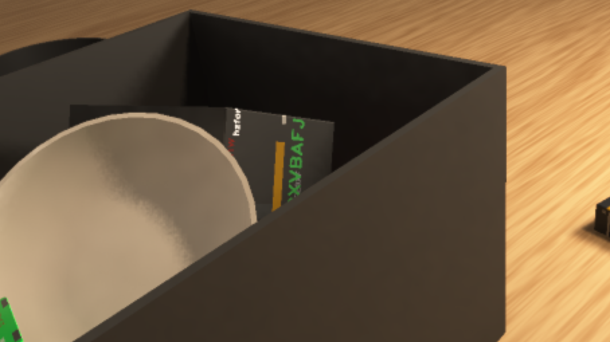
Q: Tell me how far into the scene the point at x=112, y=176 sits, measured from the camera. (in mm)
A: 458mm.
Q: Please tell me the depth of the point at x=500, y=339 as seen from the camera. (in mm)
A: 567mm.
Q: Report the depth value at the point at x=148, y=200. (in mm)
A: 450mm.
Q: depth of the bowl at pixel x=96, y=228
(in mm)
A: 452mm.
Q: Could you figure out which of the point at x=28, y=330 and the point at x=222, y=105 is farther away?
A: The point at x=222, y=105.
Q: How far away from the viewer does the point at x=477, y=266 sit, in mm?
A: 509mm.
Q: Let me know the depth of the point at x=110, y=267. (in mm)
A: 438mm.
